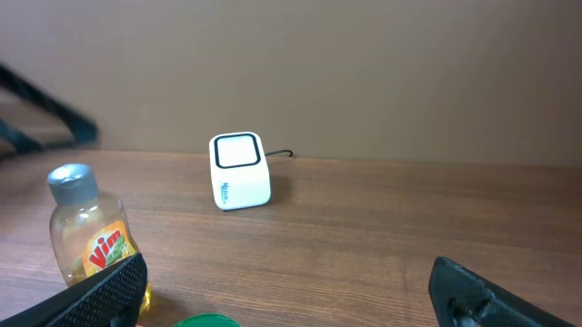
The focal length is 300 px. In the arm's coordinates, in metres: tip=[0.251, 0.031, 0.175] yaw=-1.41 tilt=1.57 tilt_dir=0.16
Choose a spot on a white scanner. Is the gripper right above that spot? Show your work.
White scanner: at (239, 169)
Where the gripper would land: below the picture
Offset right in the picture ~ -0.081 m
Offset up in the picture ~ 0.349 m
Picture right, in the arm's axes = (cos(yaw), sin(yaw)) = (cos(-1.41), sin(-1.41)) = (0.160, -0.987)
Picture up, in the arm's axes = (-sin(yaw), cos(yaw)) = (0.987, 0.160)
Move = offset right * picture right + offset up * picture up = -0.081 * (0.160, -0.987) + 0.349 * (0.987, 0.160) = (0.332, 0.136) m
Goal = tip + move = (0.251, 0.031) + (0.332, 0.136) = (0.583, 0.167) m
Length of the move = sqrt(0.332**2 + 0.136**2) = 0.359 m
Lined up (within 0.02 m)? 0.359 >= 0.02, so no
